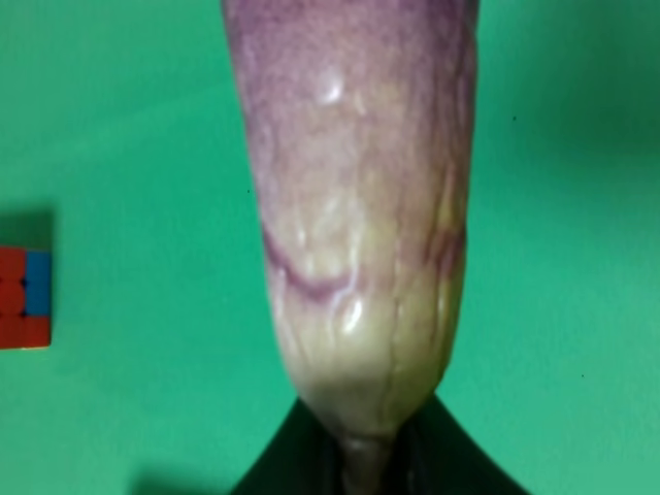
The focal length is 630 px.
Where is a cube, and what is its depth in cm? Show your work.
Position in the image: (26, 270)
Edge pixels: (25, 250), (25, 348)
Span in pixels = 348 - 250 = 98 px
Physical span ≈ 5.2 cm
Distance = focal length * physical span / span in pixels = 630 * 5.2 / 98 = 33.4 cm
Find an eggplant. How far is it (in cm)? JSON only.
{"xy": [356, 90], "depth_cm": 7.7}
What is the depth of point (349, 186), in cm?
7.9
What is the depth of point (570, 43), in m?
0.272
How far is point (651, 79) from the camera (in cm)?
26.1
